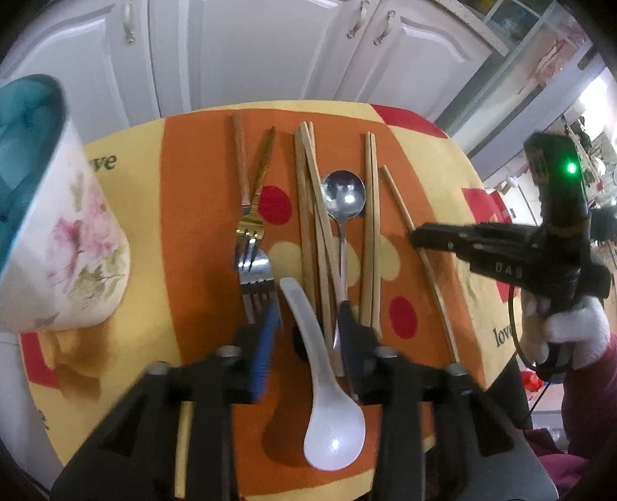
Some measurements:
Along the viewing axis, pixel x=322, y=99 lies beyond pixel x=489, y=366 by 35.5 centimetres.
Measured from the camera, the closer of pixel x=422, y=212 and the silver fork at pixel x=257, y=278 is the silver fork at pixel x=257, y=278.
Measured in 3D, the distance from the silver fork at pixel x=257, y=278 to the gold fork at pixel x=251, y=231 is 3.3 centimetres.
Looking through the camera, pixel x=331, y=89 is about 51.2 centimetres away.
The estimated distance from the metal spoon at pixel x=343, y=193 to pixel x=299, y=172 is 4.5 centimetres.
The camera's distance to pixel x=231, y=115 is greater than its distance to pixel x=133, y=153 by 4.1 centimetres.
The camera sees the gold fork at pixel x=251, y=231 at a depth of 16.4 centimetres.
